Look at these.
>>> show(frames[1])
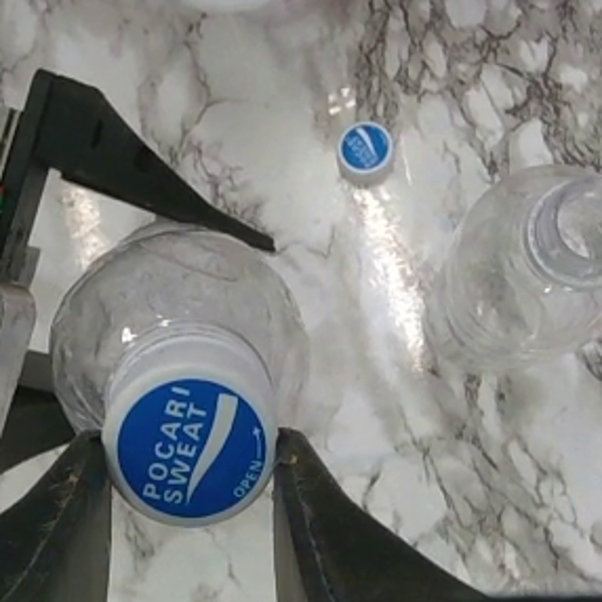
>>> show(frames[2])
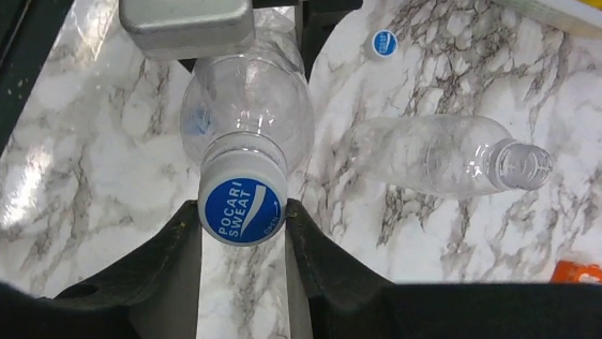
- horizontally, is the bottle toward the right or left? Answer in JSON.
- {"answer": "right"}
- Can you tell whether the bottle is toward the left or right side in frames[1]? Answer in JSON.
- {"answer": "right"}
